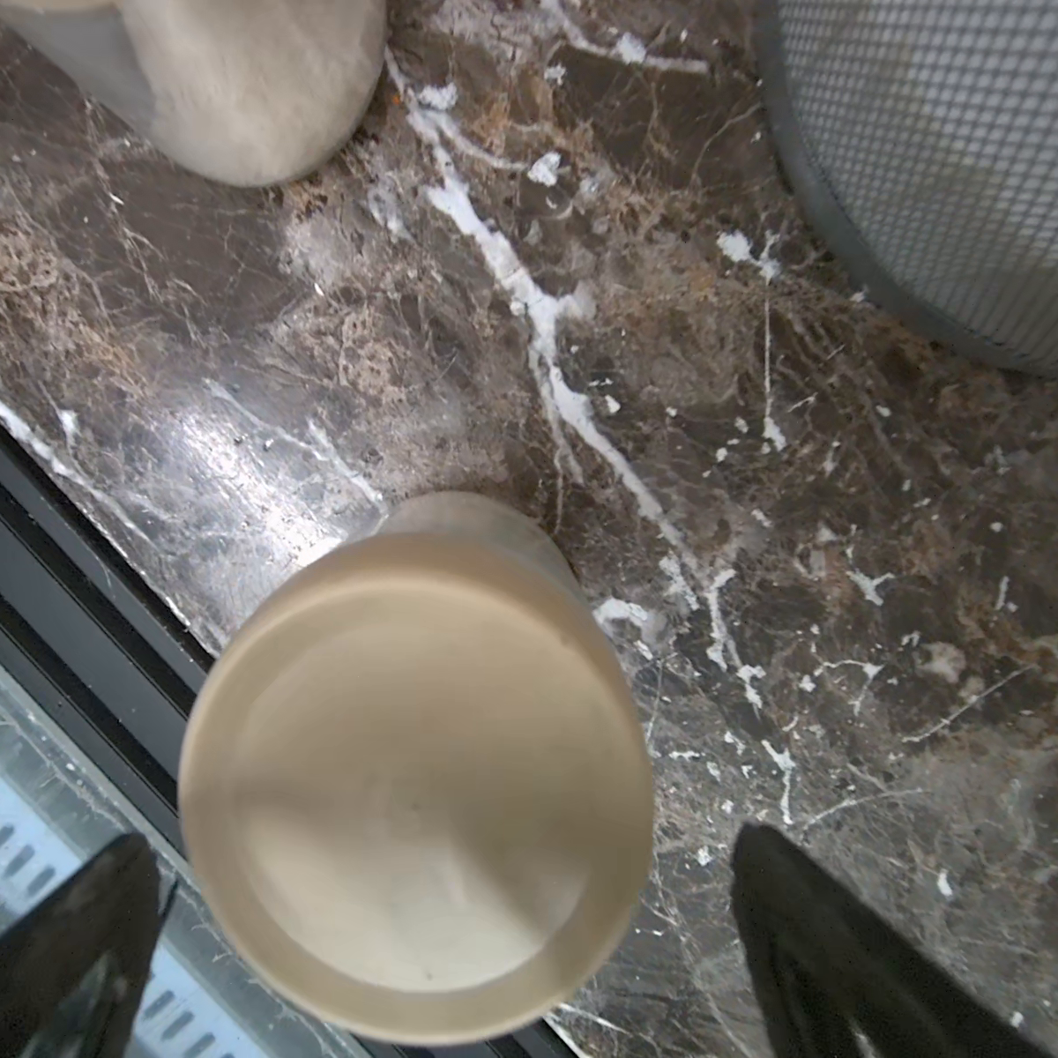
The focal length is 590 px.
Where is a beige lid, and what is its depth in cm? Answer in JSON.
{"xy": [415, 795], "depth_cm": 9.8}
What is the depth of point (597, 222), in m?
0.187
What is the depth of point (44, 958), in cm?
7.0
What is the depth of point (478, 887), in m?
0.099
